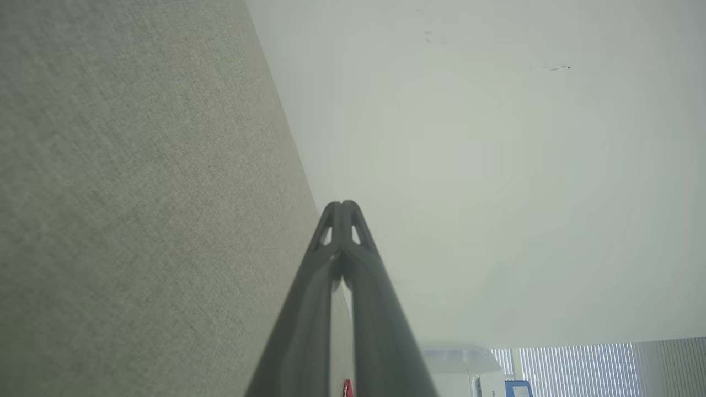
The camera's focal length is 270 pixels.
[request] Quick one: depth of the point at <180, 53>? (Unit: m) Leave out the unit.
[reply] 0.195
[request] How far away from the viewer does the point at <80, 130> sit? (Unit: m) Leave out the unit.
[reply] 0.125
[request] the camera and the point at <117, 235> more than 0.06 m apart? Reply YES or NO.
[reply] YES
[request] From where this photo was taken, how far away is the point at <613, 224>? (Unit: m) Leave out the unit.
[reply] 0.710
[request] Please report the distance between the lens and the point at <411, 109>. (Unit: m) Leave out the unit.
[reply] 0.580
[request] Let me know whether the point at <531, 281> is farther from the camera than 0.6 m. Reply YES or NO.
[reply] YES
